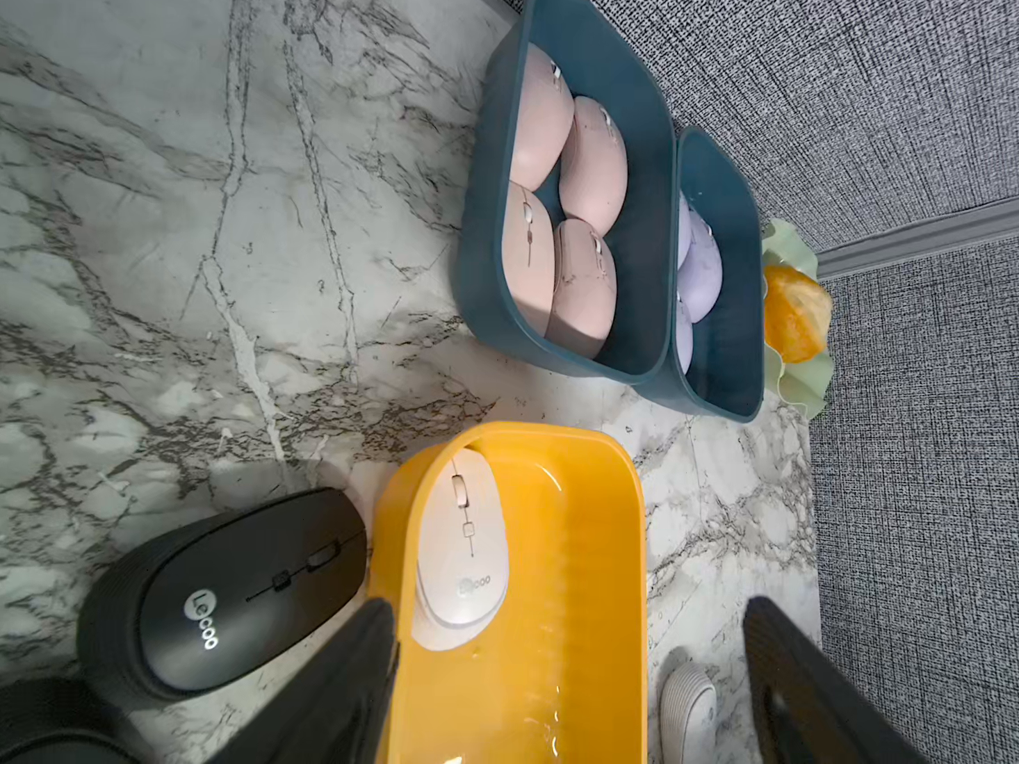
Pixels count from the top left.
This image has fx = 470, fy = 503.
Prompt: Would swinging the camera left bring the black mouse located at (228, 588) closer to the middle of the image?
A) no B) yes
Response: B)

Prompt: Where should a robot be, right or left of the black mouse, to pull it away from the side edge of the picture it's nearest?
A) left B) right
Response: B)

